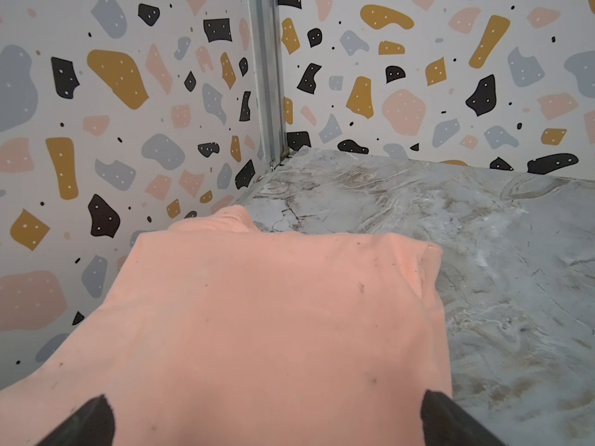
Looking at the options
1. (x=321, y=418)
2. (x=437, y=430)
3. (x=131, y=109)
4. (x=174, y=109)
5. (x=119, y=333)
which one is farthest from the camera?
(x=174, y=109)

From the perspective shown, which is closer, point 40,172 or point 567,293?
point 40,172

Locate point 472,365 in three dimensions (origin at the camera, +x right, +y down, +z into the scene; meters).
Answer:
(0.117, 0.090, 0.218)

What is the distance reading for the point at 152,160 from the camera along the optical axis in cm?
33.7

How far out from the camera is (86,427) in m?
0.075

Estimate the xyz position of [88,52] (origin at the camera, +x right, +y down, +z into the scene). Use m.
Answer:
(-0.182, -0.138, 0.259)

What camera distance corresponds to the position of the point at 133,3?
11.48 inches

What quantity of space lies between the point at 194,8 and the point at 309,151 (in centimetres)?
24.2

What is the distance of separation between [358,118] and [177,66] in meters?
0.271

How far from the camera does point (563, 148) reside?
1.369 ft

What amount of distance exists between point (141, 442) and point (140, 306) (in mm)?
91

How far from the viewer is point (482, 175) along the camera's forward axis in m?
0.425

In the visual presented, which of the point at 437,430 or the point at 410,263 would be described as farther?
the point at 410,263

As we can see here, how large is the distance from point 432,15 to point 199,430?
46.3 centimetres

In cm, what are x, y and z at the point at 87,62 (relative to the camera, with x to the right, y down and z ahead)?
(-18.3, -13.0, 25.9)

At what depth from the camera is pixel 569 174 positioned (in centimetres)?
42.7

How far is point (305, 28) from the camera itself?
0.459 meters

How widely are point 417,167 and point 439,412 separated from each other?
403 mm

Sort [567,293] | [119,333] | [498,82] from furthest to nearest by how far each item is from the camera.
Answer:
[498,82] → [567,293] → [119,333]

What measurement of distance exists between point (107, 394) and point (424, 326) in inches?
6.56

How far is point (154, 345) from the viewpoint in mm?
165

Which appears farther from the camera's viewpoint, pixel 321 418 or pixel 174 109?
pixel 174 109

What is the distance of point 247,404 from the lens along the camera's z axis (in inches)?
5.53
